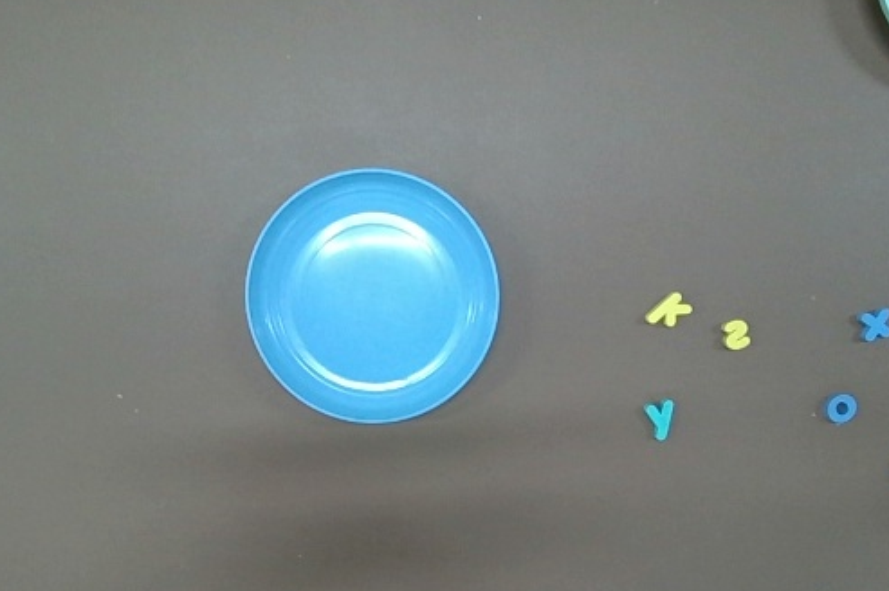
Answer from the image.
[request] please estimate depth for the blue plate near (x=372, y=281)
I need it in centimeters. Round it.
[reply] Close to 56 centimeters.
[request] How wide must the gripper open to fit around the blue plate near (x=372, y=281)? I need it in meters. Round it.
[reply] Just about 0.20 meters.
